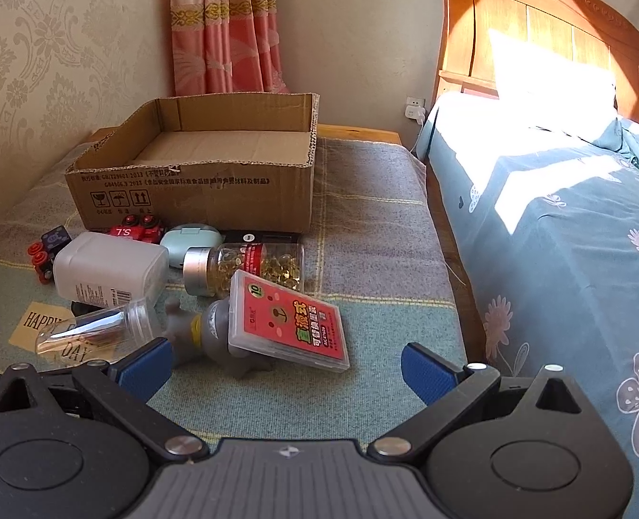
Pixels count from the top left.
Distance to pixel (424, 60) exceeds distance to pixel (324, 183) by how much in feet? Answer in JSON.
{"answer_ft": 3}
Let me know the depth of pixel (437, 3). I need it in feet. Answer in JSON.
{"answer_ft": 4}
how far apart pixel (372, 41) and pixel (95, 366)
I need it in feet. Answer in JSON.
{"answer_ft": 5}
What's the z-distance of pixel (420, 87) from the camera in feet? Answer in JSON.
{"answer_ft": 5}
